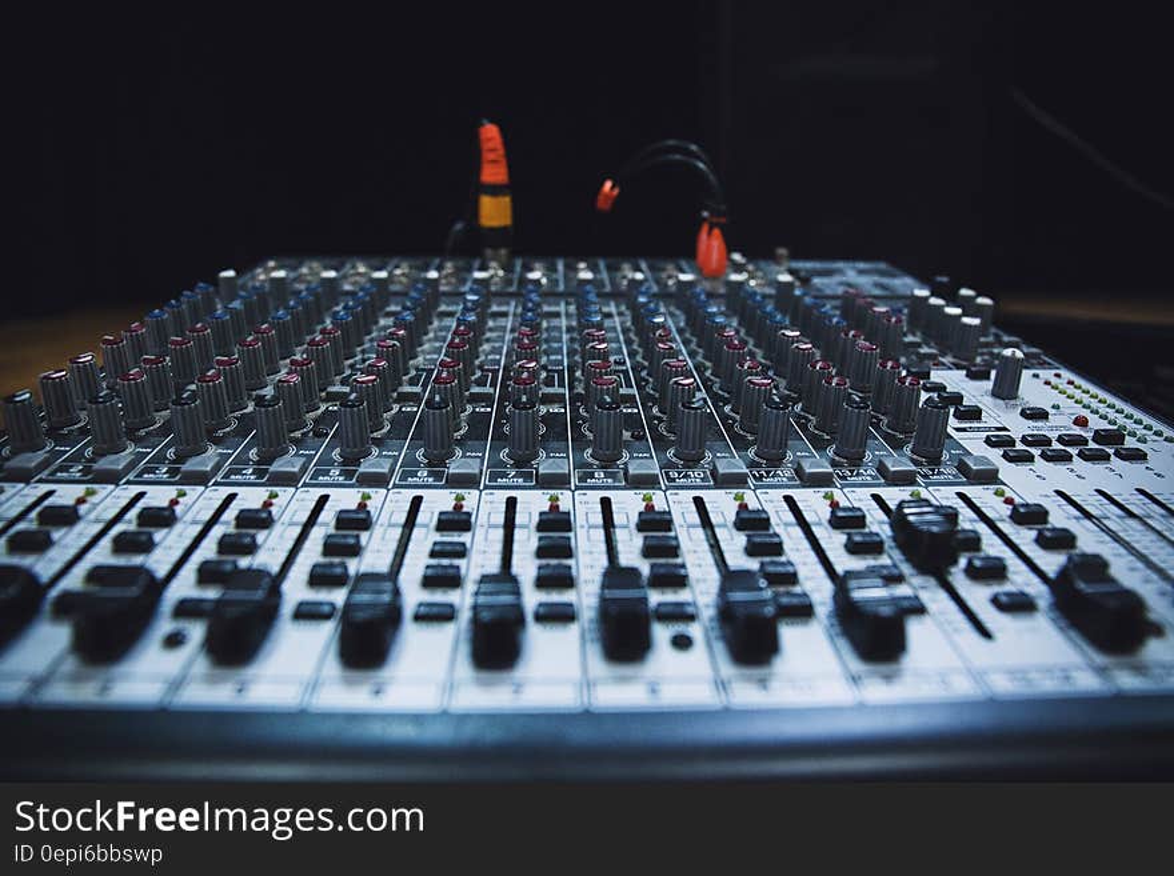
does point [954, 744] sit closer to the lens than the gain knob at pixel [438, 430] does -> yes
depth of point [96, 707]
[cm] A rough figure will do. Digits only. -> 21
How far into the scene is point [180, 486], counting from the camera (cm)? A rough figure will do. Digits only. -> 28
